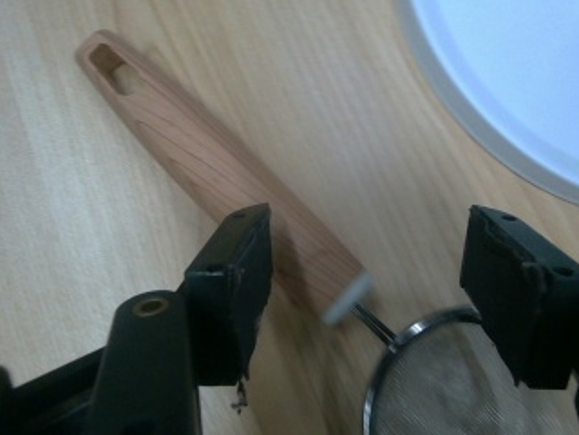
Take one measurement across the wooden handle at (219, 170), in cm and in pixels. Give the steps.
Actual size: about 2.3 cm
Endpoints: (192, 198), (243, 147)
Apparent size = sqrt((243 - 192)^2 + (198 - 147)^2) = 72 px
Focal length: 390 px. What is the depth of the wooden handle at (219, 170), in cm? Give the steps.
Distance from the camera = focal length * actual size / apparent size = 390 * 2.3 / 72 = 12.5 cm
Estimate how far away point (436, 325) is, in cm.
13.3
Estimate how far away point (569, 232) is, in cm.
16.4
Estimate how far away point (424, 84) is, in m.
0.167
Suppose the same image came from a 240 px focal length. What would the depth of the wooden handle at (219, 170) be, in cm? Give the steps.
Distance from the camera = focal length * actual size / apparent size = 240 * 2.3 / 72 = 7.7 cm
